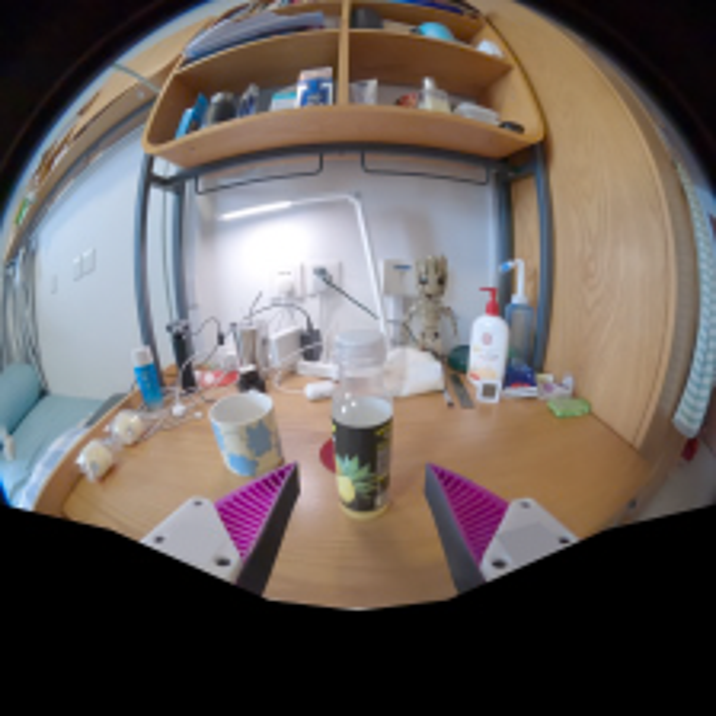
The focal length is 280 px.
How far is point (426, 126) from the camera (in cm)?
35.9
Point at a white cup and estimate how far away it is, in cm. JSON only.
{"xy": [244, 429], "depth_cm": 27.9}
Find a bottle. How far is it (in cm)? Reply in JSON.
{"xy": [362, 410], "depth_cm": 20.8}
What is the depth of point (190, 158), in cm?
37.7
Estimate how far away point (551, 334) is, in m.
0.51
